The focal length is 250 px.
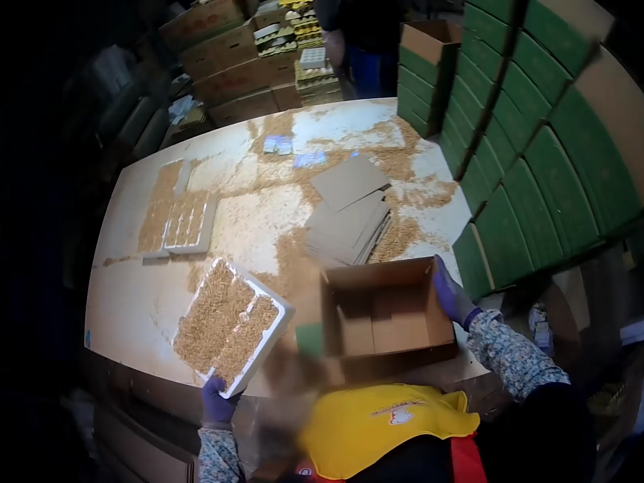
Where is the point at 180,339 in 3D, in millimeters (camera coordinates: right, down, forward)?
(-299, 210, 432)

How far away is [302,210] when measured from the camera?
2.828 feet

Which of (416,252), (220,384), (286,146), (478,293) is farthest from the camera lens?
(286,146)

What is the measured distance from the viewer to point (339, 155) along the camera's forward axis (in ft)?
3.035

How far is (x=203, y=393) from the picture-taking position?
1.274 ft

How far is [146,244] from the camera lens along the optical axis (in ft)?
2.849

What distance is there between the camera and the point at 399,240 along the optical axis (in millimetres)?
751

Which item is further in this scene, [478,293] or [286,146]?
[286,146]

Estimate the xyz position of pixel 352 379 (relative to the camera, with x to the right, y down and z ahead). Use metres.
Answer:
(0.082, 0.376, 0.599)

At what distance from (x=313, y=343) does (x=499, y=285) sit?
49.6 centimetres

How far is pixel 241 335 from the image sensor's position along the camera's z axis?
0.425 m

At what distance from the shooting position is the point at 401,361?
0.587 m

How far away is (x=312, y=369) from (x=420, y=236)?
52.3 centimetres

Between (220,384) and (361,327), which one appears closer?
(220,384)

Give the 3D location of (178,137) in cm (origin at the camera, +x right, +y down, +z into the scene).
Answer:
(-141.4, -100.6, 198.2)

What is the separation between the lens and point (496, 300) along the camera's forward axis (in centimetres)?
62.3

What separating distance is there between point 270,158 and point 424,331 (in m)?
0.859

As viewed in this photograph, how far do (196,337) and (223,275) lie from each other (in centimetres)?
14.5

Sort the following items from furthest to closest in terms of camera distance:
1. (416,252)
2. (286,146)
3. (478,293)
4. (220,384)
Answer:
(286,146)
(416,252)
(478,293)
(220,384)

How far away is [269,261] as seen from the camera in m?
0.807

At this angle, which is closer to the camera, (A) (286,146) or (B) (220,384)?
(B) (220,384)

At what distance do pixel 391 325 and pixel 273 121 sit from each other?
100.7cm

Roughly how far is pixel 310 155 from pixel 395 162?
13.37 inches
